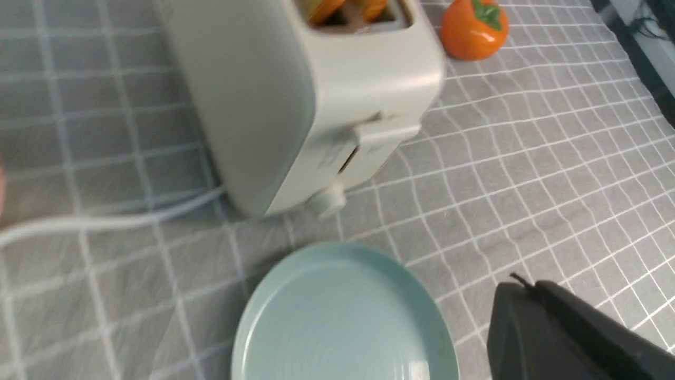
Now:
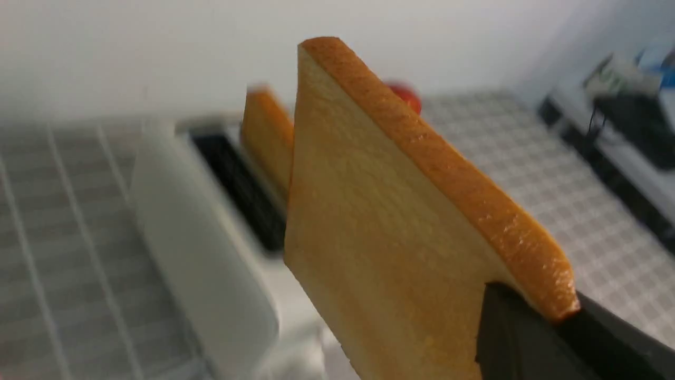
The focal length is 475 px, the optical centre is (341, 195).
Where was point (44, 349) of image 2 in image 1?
[50, 157]
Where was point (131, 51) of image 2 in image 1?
out of view
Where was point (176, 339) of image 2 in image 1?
[192, 165]
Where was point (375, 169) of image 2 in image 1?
out of view
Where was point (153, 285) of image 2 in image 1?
[167, 109]
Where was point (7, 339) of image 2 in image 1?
[9, 142]
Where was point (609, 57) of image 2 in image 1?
out of view
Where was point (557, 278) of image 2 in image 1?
moved
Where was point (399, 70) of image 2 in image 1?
out of view
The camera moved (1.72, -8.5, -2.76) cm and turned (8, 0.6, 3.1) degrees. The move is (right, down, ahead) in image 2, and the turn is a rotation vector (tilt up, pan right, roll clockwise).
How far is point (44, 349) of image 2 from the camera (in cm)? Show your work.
In image 1: (50, 157)
Lens distortion: small
Corrected for the turn = (50, 157) rotated by (-8, -0.6, -3.1) degrees = (43, 239)
Parallax in y = 239 - 349 = -110 px
Pixels from centre = 239 - 195 = 44 px
Depth = (focal length · move down - pixels from centre · move ahead) / parallax = (475 · (-8.5) - 44 · (-2.76)) / (-110) = (-4037.5 - (-121.44)) / (-110) = -3916.06 / (-110) = 35.6 cm
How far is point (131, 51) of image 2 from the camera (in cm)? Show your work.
In image 1: out of view, so can't triangulate
Estimated depth ≈ 48.9 cm
